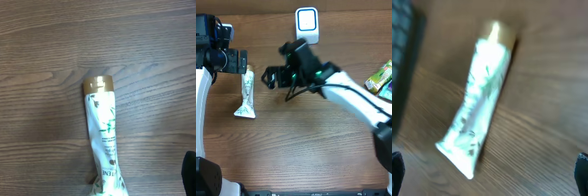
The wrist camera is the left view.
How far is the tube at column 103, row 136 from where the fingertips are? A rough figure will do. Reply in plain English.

Distance from the fingertips to the tube at column 103, row 136: 0.17 m.

